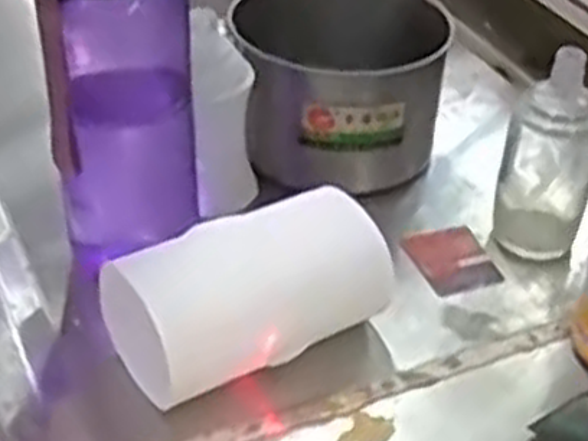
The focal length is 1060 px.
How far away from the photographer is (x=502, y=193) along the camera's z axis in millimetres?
634

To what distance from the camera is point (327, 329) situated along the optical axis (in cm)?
53.4

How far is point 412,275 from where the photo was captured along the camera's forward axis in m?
0.593

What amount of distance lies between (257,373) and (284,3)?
264 mm

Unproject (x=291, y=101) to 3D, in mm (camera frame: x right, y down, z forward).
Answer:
(-1, -72, 643)

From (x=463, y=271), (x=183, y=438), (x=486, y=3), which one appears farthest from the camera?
(x=486, y=3)

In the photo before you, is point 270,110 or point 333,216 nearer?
point 333,216

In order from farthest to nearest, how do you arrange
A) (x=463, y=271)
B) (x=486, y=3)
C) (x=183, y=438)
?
(x=486, y=3) → (x=463, y=271) → (x=183, y=438)

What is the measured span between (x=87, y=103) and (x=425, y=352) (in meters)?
0.216

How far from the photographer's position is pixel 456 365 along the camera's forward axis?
0.541 meters

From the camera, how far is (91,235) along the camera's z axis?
23.49 inches

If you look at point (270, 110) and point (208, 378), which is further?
point (270, 110)

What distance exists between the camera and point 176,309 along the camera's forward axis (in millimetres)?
485

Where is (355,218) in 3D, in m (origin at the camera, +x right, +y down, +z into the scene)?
(0.031, -0.001, 0.534)

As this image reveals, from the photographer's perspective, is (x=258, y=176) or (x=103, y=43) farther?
(x=258, y=176)

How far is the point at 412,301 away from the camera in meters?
0.581

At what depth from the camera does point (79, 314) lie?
562 mm

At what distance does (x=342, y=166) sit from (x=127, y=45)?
180mm

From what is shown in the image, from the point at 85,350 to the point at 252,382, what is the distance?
0.091 m

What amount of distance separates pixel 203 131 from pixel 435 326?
0.568 feet

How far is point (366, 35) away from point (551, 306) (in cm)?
22.3

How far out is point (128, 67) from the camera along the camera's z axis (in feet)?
1.785

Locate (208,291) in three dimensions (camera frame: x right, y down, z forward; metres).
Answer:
(-0.039, 0.033, 0.493)
